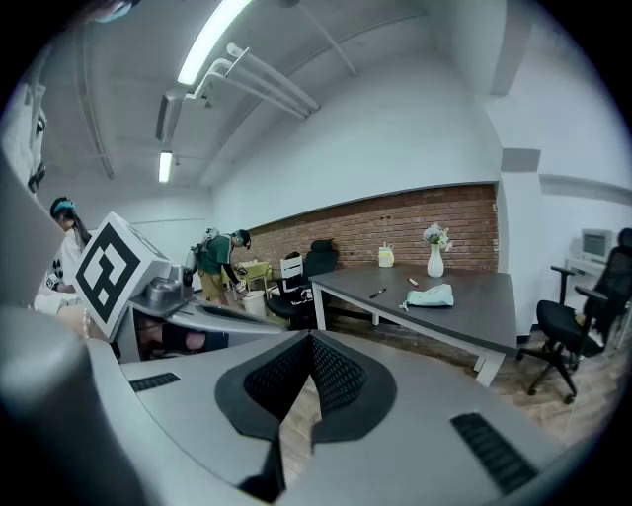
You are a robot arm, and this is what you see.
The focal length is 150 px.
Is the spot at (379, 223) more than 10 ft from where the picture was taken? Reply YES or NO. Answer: NO.
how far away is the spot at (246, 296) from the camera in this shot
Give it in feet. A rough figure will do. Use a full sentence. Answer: The camera's distance to the spot at (246, 296) comes out to 7 ft.
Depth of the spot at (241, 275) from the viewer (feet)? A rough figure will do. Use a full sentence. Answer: Relative to the camera, the spot at (241, 275) sits at a depth of 7 ft.
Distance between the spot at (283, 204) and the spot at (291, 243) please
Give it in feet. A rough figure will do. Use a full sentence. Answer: The vector from the spot at (283, 204) to the spot at (291, 243) has a length of 2 ft.
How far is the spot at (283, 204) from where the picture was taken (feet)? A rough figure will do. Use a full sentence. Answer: The spot at (283, 204) appears at a camera distance of 7 ft.
